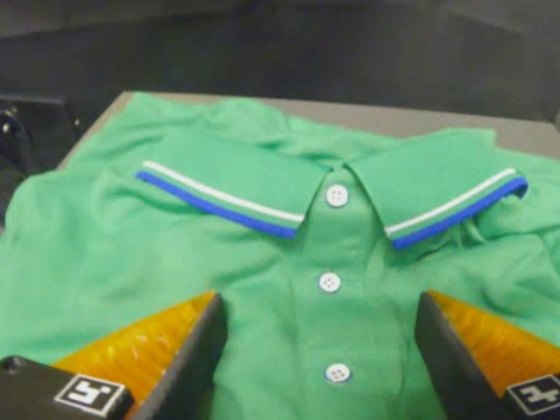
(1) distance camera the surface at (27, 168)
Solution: About 14.9 in
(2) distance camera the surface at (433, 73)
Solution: About 22.1 in
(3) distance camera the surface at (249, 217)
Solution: About 6.3 in
